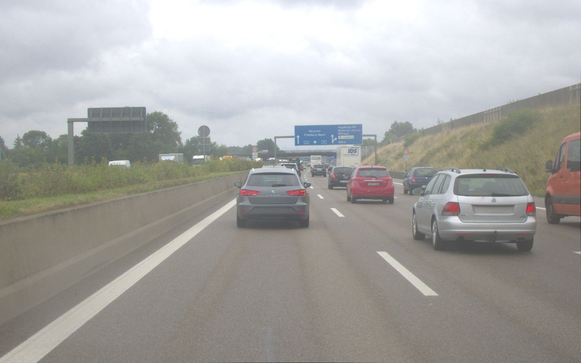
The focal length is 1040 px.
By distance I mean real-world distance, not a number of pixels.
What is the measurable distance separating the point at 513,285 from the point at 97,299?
17.9 feet

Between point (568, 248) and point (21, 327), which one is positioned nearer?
point (21, 327)

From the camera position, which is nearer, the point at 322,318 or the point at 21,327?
the point at 21,327

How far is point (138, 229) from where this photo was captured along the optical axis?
58.9 feet

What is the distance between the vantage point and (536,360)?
8.07 metres

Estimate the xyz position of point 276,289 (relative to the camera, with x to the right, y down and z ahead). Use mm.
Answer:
(-141, 1330, 12454)

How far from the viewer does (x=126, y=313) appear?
34.2 feet

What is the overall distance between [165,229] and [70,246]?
8.66m

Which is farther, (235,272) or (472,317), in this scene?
(235,272)

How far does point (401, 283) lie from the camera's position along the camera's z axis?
43.6ft

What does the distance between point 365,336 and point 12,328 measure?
320 centimetres

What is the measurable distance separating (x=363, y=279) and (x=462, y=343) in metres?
4.87

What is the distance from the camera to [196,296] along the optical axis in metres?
11.7

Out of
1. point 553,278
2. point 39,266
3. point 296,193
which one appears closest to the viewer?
point 39,266

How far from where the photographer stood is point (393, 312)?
10.8 metres

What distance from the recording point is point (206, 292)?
12.3m

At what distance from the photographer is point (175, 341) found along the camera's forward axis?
8871mm

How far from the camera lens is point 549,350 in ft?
28.2

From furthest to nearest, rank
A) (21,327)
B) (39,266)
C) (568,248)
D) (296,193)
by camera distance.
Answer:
(296,193) > (568,248) > (39,266) > (21,327)

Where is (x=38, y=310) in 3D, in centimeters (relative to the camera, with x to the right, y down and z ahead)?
(-251, 132, 1041)

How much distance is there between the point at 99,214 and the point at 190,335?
229 inches

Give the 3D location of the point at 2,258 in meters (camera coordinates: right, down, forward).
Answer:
(-2.68, 0.75, 9.70)

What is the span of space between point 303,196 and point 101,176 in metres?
5.97
